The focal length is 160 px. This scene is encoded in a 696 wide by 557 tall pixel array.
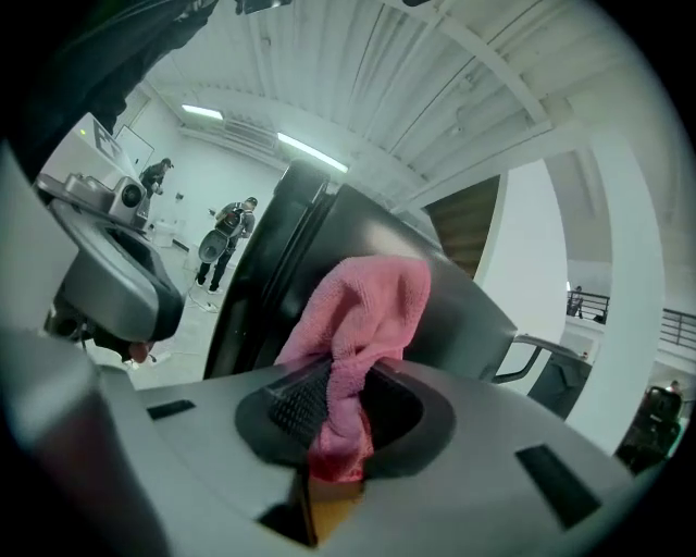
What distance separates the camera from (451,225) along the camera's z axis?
2.206 m

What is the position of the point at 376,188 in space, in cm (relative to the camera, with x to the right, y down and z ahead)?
(58.8, -158.8, 280.8)

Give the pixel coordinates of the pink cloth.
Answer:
(364, 310)

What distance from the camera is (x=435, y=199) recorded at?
6.539 ft

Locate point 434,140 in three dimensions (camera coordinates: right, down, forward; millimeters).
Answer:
(987, -1476, 1380)

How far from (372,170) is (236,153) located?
9.959 feet

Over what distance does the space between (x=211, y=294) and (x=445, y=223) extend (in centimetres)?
374.6

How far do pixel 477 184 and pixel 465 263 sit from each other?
1.281 meters

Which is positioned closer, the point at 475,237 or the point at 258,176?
the point at 475,237

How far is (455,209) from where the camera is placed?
1990 mm

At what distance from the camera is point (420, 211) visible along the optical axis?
249.1 centimetres

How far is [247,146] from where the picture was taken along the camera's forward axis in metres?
2.488

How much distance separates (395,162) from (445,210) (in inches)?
39.87

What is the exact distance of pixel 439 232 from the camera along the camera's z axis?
97.37 inches

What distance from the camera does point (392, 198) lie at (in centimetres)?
287.7

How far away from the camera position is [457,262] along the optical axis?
96.58 inches

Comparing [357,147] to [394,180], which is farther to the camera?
[394,180]

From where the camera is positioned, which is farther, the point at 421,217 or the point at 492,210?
the point at 421,217
